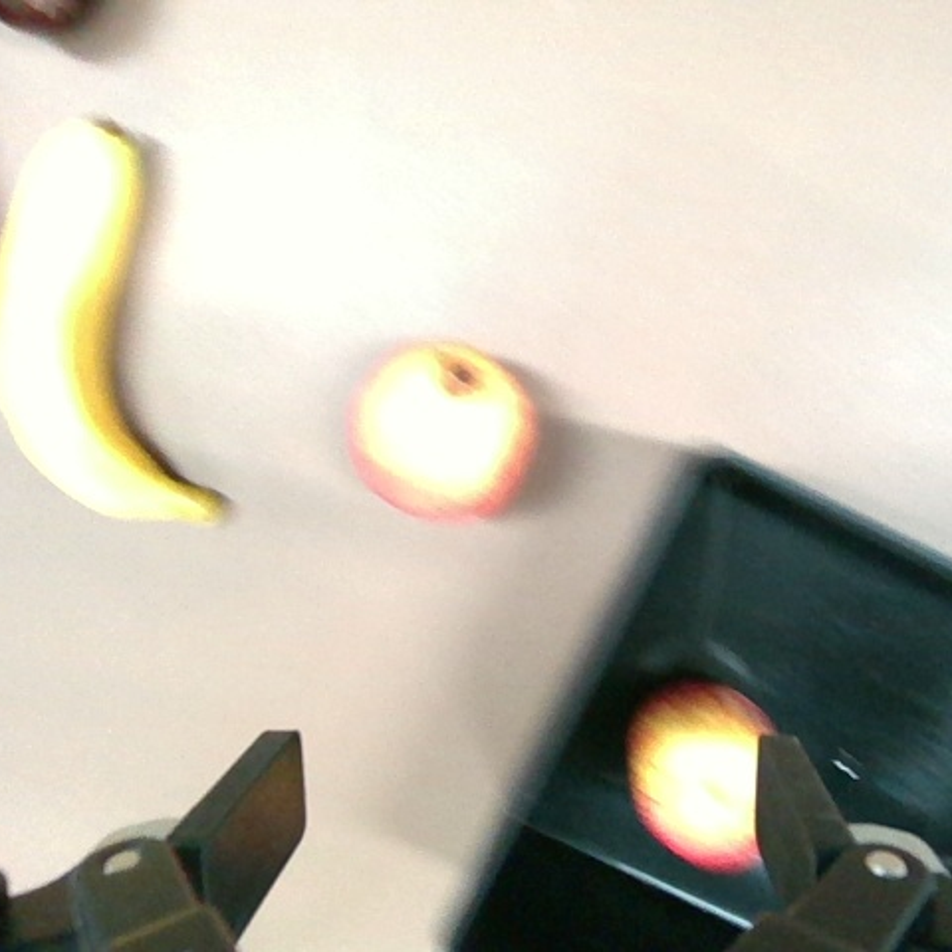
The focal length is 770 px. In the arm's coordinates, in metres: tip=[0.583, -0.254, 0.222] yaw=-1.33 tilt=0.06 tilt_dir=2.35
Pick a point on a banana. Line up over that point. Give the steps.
Banana: at (66, 242)
Spot straight below the gripper: (581, 554)
Error right in the picture ≈ -0.238 m
Error up in the picture ≈ 0.155 m
Picture right, in the arm's axes = (cos(yaw), sin(yaw)) = (cos(-1.33), sin(-1.33)) = (0.238, -0.971)
Picture up, in the arm's axes = (-sin(yaw), cos(yaw)) = (0.971, 0.238)
Move = error right × picture right + error up × picture up = -0.238 × (0.238, -0.971) + 0.155 × (0.971, 0.238) = (0.094, 0.268) m
Goal = tip + move = (0.583, -0.254) + (0.094, 0.268) = (0.677, 0.014) m
Length of the move = √(0.094² + 0.268²) = 0.284 m
Already lined up (within 0.02 m)? 0.284 ≥ 0.02, so no
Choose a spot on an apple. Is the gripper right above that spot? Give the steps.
Apple: at (441, 415)
Spot straight below the gripper: (581, 554)
Error right in the picture ≈ -0.052 m
Error up in the picture ≈ 0.073 m
Picture right, in the arm's axes = (cos(yaw), sin(yaw)) = (cos(-1.33), sin(-1.33)) = (0.238, -0.971)
Picture up, in the arm's axes = (-sin(yaw), cos(yaw)) = (0.971, 0.238)
Move = error right × picture right + error up × picture up = -0.052 × (0.238, -0.971) + 0.073 × (0.971, 0.238) = (0.059, 0.068) m
Goal = tip + move = (0.583, -0.254) + (0.059, 0.068) = (0.642, -0.186) m
Length of the move = √(0.059² + 0.068²) = 0.090 m
Lined up (within 0.02 m)? 0.090 ≥ 0.02, so no
